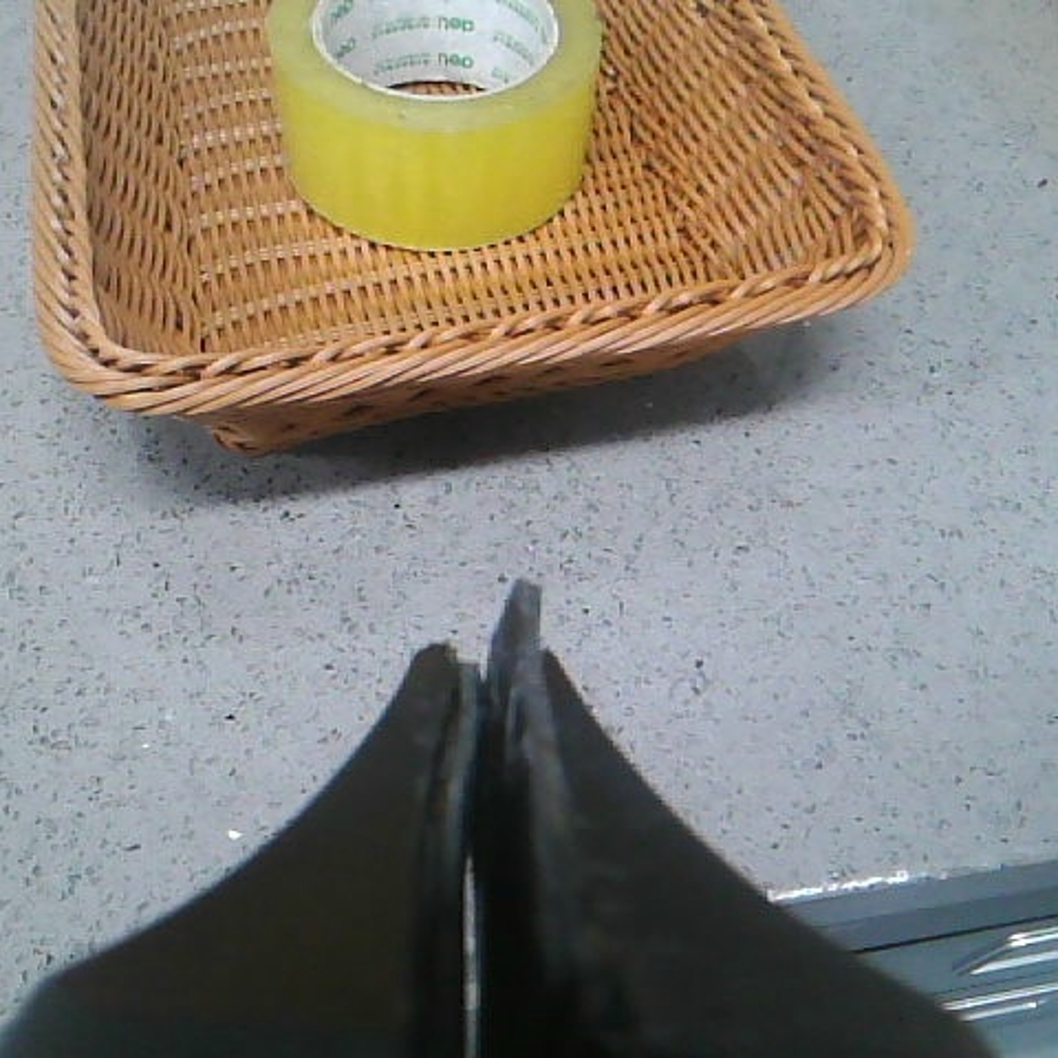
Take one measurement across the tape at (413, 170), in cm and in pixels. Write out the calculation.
Physical size ~ 10.2 cm
Edge pixels: (283, 124), (589, 124)
Size in pixels = 589 - 283 = 306 px
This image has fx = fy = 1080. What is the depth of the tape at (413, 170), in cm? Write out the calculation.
Distance = focal length * physical size / size in pixels = 1080 * 10.2 / 306 = 36.0 cm
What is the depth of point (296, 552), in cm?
31.8
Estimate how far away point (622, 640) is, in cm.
30.5
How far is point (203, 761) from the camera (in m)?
0.281
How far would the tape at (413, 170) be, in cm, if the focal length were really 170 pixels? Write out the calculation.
Distance = focal length * physical size / size in pixels = 170 * 10.2 / 306 = 5.7 cm
